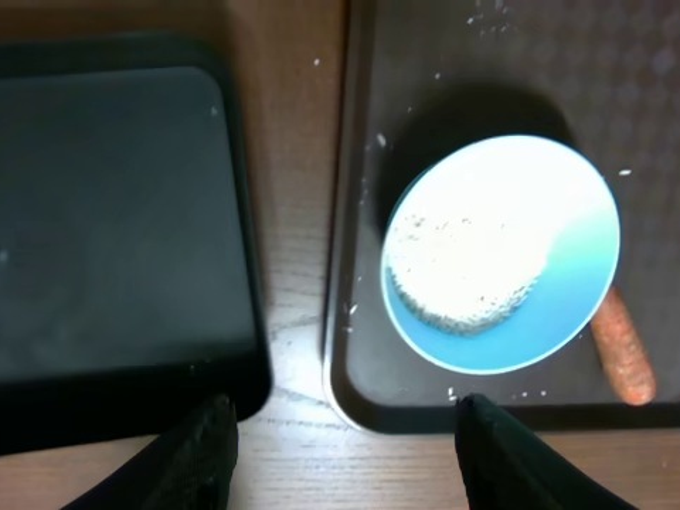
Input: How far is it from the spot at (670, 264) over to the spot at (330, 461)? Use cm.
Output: Close to 25.3 centimetres.
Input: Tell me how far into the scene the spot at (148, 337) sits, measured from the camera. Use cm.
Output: 25.9 centimetres or so.
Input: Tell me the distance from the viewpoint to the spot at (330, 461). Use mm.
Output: It's roughly 303 millimetres from the lens.
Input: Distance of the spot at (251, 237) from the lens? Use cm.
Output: Its depth is about 24.8 centimetres.
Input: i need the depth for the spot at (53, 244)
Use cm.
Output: 23.7 centimetres from the camera.
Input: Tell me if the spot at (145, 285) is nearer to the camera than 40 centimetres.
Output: yes
